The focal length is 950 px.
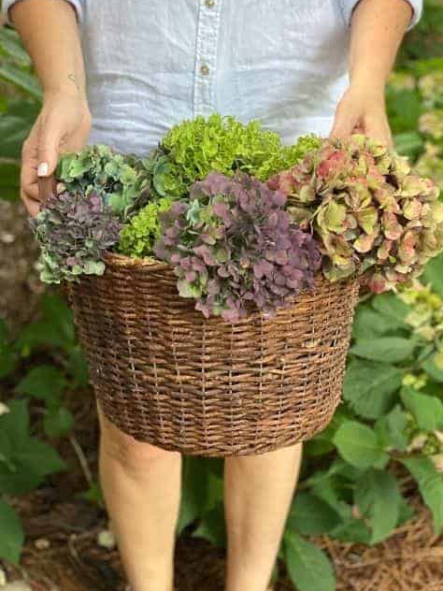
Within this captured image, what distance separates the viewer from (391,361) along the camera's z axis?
2056 millimetres

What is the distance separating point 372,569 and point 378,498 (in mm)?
228

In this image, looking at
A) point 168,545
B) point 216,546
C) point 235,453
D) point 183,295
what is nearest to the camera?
point 183,295

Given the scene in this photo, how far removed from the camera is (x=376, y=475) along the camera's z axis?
2034mm

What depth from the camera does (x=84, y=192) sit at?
4.19 ft

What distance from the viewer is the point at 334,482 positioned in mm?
2139

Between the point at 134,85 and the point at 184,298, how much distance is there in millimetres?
468

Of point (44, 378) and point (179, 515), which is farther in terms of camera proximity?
point (44, 378)

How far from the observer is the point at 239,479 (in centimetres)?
170

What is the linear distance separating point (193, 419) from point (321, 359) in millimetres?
204

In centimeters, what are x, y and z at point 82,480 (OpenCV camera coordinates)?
(-35, 46, 238)

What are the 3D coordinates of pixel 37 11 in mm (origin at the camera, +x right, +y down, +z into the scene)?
(-299, -463, 1540)

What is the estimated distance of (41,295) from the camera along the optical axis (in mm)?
3111

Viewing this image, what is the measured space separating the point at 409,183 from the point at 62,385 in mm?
1491

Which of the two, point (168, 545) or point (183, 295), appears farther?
point (168, 545)

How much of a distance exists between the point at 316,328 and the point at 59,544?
1.13 meters

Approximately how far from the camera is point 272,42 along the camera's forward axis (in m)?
1.53

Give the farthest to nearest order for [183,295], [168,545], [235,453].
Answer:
[168,545], [235,453], [183,295]

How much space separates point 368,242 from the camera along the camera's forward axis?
119 cm

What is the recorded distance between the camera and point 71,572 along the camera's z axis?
2.10 meters

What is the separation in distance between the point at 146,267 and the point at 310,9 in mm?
584

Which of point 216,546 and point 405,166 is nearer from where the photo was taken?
point 405,166

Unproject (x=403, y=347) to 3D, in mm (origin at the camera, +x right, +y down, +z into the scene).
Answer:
(394, 113, 2054)
